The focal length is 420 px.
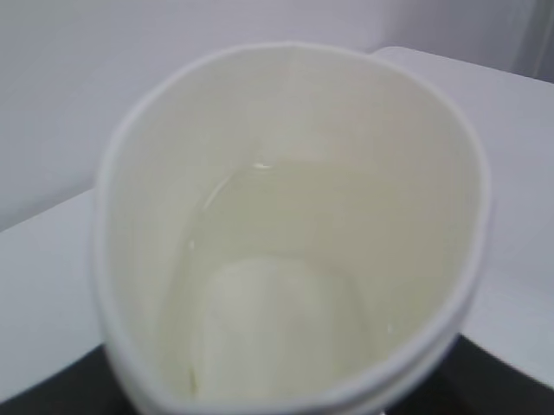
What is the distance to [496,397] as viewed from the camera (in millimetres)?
64

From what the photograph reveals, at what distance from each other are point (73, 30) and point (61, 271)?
21.8cm

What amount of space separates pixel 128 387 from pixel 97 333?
287mm

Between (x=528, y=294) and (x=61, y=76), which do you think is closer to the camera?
(x=528, y=294)

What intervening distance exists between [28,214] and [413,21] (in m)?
0.713

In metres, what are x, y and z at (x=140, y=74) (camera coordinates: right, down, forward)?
(-0.147, -0.128, 0.461)

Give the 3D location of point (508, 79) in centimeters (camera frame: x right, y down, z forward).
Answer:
(34.5, -17.1, 64.1)

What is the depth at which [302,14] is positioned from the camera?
58.9 centimetres

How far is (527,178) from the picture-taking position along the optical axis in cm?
44.5

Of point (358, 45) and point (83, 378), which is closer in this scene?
point (83, 378)

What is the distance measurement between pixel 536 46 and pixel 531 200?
117.0 cm

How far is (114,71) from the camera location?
1.442 ft

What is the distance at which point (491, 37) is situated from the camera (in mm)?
1085

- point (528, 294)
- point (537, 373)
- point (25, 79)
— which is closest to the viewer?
point (537, 373)

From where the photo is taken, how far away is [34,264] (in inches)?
15.02

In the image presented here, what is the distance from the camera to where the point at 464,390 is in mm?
66

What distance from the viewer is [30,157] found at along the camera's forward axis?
42.3 cm

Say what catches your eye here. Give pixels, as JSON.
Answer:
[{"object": "paper cup", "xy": [286, 243]}]
